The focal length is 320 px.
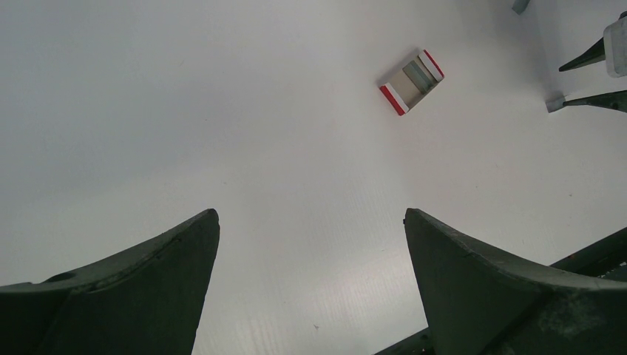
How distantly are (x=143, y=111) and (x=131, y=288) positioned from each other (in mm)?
234

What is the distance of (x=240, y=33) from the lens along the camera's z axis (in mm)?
296

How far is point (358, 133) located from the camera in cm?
32.3

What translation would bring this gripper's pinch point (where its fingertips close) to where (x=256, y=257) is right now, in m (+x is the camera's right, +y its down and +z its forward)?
(-0.052, 0.052, 0.140)

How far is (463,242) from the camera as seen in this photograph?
0.100m

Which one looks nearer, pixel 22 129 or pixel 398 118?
pixel 22 129

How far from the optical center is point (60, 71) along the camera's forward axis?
0.838 feet

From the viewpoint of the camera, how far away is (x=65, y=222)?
251 mm

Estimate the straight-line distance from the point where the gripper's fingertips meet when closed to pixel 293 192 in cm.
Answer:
15.4

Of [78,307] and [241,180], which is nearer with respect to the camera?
[78,307]

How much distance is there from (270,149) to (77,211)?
0.165m

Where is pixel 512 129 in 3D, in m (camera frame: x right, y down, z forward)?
(0.234, -0.060, 0.377)

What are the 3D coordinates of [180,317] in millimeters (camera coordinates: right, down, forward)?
(-45, 46, 106)

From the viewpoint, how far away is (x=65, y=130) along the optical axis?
0.254 m

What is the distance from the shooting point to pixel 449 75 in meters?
0.356

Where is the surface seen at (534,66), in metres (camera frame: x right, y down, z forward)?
(0.271, -0.141, 0.391)

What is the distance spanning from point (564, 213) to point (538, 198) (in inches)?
1.77

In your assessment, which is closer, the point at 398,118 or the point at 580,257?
the point at 398,118

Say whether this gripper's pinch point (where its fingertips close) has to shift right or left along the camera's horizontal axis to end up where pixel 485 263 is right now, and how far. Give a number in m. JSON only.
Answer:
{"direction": "right", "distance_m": 0.046}

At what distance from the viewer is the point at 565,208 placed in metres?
0.393

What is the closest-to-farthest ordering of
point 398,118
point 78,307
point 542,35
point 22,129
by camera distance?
point 78,307
point 22,129
point 398,118
point 542,35

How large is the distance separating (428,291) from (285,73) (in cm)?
24.5

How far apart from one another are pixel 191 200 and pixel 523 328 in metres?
0.260

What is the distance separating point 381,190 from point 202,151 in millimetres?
177

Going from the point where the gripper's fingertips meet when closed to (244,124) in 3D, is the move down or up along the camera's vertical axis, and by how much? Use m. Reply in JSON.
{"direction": "up", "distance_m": 0.068}

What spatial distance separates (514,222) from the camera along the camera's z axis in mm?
371

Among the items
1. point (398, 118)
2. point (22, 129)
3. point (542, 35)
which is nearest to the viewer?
point (22, 129)
